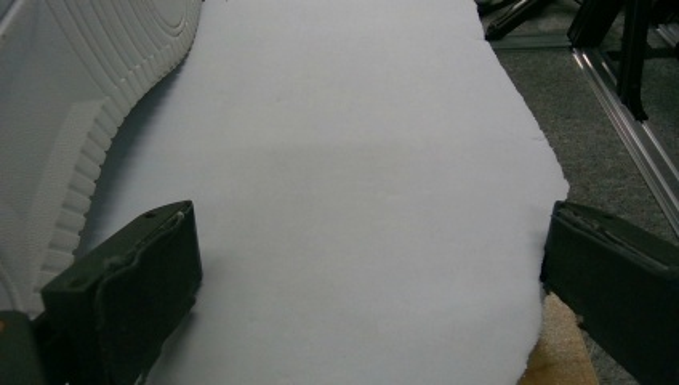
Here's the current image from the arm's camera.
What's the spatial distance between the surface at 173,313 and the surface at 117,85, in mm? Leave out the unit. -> 82
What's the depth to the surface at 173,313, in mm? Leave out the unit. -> 73
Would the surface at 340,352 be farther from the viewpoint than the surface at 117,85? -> No.
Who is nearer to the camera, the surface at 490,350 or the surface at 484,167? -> surface at 490,350
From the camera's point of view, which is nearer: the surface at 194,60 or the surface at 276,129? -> surface at 276,129
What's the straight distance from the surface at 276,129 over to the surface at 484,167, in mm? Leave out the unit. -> 74
